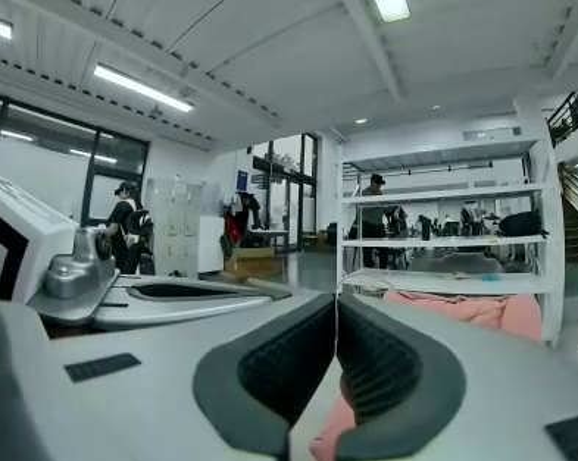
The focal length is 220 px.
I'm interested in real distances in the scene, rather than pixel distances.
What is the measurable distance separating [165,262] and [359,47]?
13.595 feet

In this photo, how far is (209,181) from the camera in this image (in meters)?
4.561

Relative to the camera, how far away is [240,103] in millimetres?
2775

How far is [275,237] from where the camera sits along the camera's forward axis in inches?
197.28

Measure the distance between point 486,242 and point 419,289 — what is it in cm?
67.7

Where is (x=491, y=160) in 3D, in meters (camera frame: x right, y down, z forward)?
(2.189, -0.684, 1.711)

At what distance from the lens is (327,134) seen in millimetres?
5048

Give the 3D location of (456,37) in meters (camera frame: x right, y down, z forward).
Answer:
(1.490, -1.766, 1.186)

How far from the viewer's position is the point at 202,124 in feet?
12.494

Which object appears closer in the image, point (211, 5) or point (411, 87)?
point (211, 5)

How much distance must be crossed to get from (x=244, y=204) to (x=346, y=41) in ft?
12.968

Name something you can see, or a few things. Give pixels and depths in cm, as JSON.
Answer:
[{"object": "chair", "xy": [474, 311], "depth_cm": 68.7}]

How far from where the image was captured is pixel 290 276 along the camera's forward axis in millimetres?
3908

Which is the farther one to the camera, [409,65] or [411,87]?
[411,87]

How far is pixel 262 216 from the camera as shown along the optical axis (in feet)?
17.072

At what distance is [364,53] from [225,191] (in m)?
3.863

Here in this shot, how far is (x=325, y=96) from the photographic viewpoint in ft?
8.591

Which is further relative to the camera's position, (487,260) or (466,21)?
(487,260)
